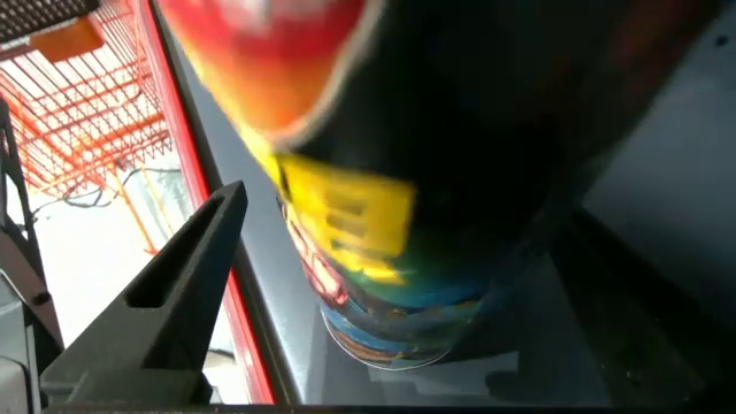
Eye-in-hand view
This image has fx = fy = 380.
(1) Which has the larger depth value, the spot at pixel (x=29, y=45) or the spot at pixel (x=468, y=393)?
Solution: The spot at pixel (x=29, y=45)
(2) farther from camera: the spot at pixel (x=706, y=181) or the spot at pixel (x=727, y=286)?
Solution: The spot at pixel (x=706, y=181)
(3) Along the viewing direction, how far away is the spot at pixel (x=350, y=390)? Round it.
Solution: 0.16 meters
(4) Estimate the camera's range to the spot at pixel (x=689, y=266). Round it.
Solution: 0.18 meters
